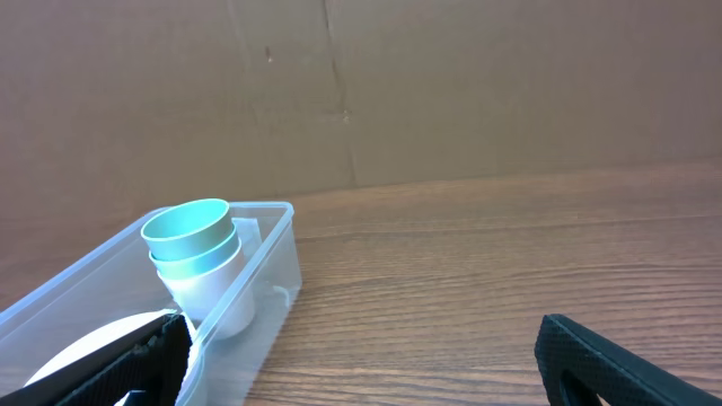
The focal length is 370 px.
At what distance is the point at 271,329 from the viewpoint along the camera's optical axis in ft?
1.112

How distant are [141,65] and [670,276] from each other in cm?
74.9

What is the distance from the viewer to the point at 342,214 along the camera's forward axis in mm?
561

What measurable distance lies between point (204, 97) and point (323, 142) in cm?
20.8

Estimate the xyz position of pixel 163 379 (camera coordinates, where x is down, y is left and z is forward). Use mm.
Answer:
(42, 46, 85)

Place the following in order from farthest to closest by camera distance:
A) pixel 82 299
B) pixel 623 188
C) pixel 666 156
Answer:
pixel 666 156 > pixel 623 188 > pixel 82 299

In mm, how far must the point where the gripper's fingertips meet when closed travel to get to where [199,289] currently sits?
263

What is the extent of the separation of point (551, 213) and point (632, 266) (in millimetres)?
124

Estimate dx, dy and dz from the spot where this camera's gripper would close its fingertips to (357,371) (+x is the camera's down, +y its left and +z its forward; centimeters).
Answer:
(10.7, 0.0, 20.9)

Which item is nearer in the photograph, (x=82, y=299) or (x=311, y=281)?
(x=82, y=299)

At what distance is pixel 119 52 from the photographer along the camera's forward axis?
58.1 cm

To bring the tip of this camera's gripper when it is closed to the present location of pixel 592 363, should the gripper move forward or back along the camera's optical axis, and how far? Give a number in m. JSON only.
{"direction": "back", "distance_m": 0.023}

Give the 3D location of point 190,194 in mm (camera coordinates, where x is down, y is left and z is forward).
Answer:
(-13, 318, 691)

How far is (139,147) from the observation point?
65.7 centimetres

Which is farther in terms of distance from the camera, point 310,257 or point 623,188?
point 623,188

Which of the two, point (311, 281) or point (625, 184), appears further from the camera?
point (625, 184)

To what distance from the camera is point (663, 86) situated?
50.9 cm

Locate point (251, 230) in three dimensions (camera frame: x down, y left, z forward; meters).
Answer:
(0.033, 0.119, 0.409)

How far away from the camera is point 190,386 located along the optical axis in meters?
0.199

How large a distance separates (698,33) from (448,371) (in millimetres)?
547

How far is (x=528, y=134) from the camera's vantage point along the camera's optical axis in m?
0.565

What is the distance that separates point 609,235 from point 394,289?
0.843ft

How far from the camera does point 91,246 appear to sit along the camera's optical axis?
1.953 ft

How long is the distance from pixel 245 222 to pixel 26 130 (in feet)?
1.886

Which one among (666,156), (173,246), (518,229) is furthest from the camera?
(666,156)

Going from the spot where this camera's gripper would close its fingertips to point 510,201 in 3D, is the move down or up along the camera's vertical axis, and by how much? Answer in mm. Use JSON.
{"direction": "up", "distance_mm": 35}

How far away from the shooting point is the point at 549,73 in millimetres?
521
